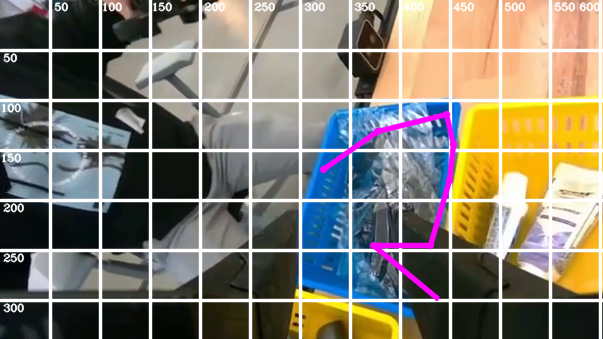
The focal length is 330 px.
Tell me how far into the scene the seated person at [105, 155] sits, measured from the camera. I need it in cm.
60.6
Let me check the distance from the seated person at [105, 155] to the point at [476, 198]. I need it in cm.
61.1
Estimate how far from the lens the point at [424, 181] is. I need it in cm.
20.6
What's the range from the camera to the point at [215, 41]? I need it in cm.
286.8
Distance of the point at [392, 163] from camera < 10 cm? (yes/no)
no
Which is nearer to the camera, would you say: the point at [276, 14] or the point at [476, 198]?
point at [476, 198]
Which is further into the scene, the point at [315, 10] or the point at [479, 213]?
point at [315, 10]
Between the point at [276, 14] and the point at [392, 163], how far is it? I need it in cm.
247.2
